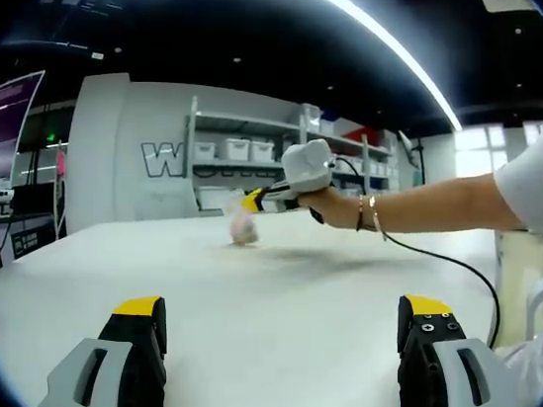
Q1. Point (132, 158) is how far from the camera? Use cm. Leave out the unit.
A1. 223.3

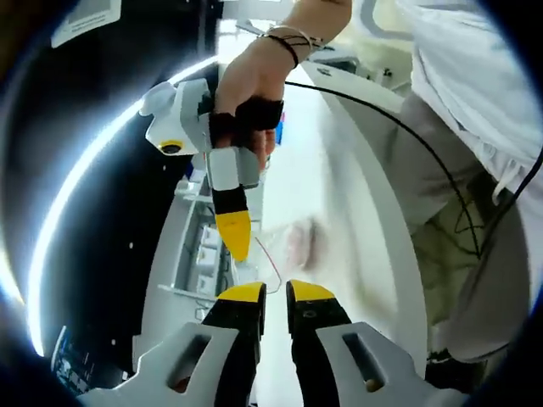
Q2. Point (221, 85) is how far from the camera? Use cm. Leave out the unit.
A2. 12.8

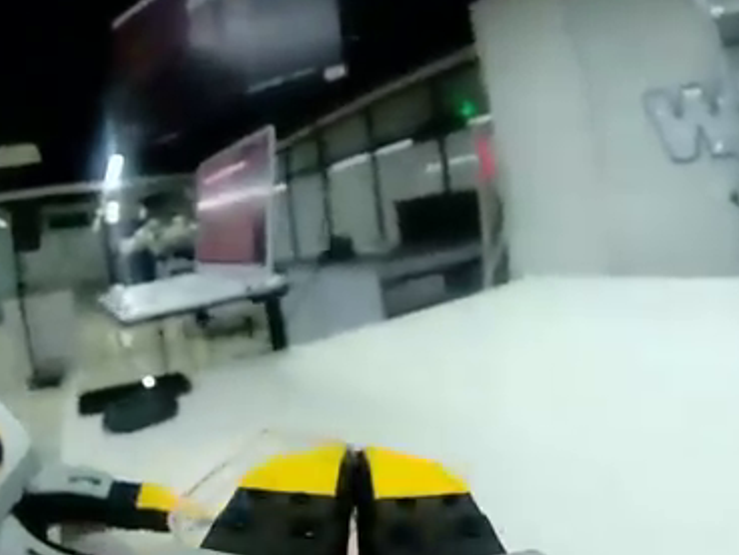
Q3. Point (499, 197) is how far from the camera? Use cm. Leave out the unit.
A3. 278.1

